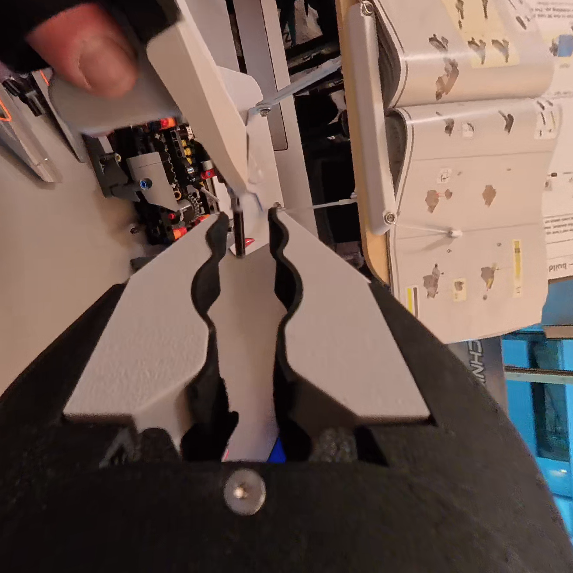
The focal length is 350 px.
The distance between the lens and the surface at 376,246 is 0.359 m.
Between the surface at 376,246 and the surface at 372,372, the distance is 0.298 m.
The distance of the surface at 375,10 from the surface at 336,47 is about 1.803 m.
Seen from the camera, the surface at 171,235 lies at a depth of 0.285 m.
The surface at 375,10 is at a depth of 0.302 m.
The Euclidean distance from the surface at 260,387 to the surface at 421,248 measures 0.252 m.
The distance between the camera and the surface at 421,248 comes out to 0.371 m.
